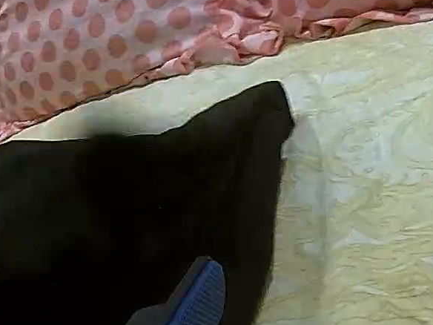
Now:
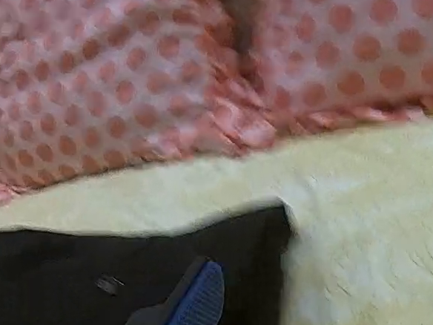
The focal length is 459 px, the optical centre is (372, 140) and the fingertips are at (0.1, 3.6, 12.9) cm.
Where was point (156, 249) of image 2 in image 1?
[148, 155]
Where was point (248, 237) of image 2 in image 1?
[239, 114]
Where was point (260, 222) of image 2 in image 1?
[253, 98]
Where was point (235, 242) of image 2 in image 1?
[225, 121]
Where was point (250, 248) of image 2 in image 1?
[240, 123]
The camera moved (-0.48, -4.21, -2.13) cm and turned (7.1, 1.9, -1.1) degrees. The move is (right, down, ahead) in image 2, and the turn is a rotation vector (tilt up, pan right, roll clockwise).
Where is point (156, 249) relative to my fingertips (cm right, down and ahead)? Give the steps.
Match in image 1: (148, 155)
Lens distortion: too large to triangulate
Estimated depth ≈ 27.2 cm
Right of the camera ≈ -14.3 cm
Down from the camera ≈ 7.2 cm
From the fingertips = (right, down, depth) - fingertips = (-14.3, 7.2, 27.2) - (0.1, 3.6, 12.9) = (-14.4, 3.6, 14.3) cm
If I closed now, would that point be between the fingertips? no
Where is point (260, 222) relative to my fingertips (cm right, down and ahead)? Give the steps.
Match in image 1: (253, 98)
Lens distortion: small
Corrected for the turn = (253, 98) rotated by (-7.1, -1.9, 1.1) degrees = (237, 152)
Disparity in y = 152 - 222 = -70 px
Pixels from centre = 152 - 140 = 12 px
Depth = (focal length * move down - pixels from centre * move ahead) / disparity = (459 * (-4.21) - 12 * (-2.13)) / (-70) = (-1932.39 - (-25.56)) / (-70) = -1906.83 / (-70) = 27.2 cm
Right of the camera ≈ -6.8 cm
Down from the camera ≈ 5.0 cm
From the fingertips = (right, down, depth) - fingertips = (-6.8, 5.0, 27.2) - (0.1, 3.6, 12.9) = (-6.9, 1.4, 14.3) cm
If I closed now, would that point be between the fingertips? no
